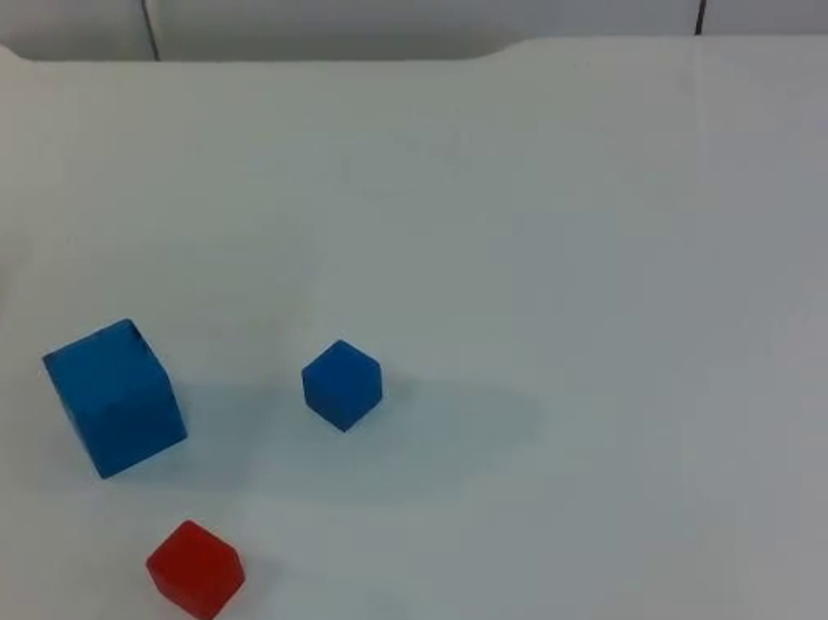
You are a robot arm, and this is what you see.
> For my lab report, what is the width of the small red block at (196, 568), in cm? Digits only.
3.8
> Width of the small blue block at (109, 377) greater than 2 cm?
yep
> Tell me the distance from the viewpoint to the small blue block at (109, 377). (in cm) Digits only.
48.2
